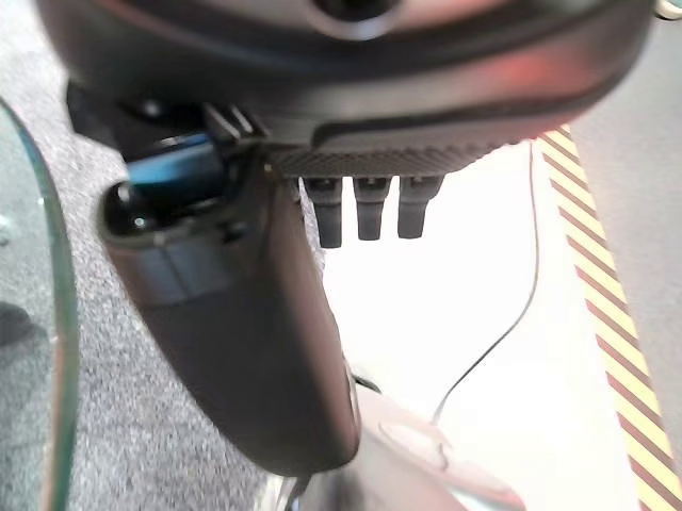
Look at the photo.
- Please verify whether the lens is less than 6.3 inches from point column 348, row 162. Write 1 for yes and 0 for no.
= 1
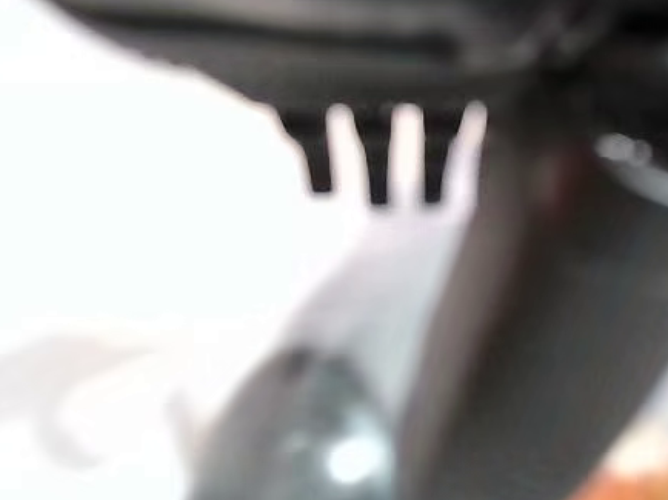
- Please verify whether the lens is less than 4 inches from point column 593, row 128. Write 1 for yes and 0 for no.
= 1
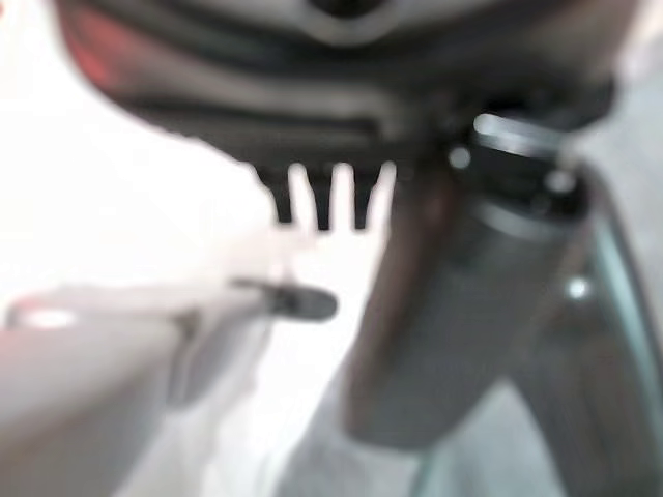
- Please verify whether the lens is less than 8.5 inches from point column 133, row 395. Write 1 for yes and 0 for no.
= 1
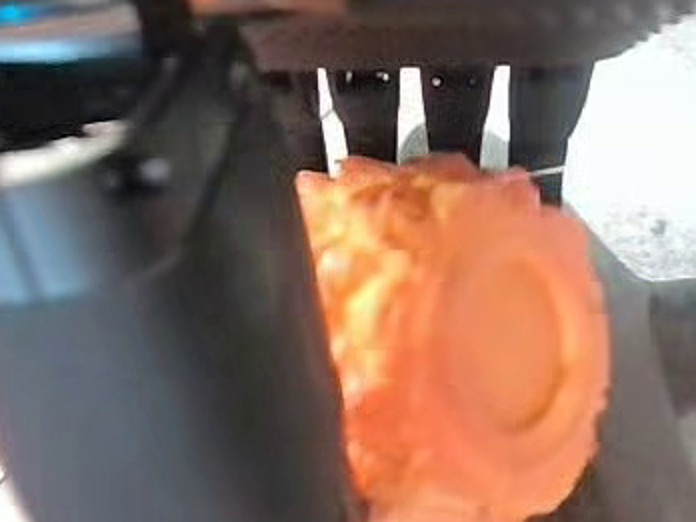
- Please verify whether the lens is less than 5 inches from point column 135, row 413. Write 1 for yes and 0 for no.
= 1
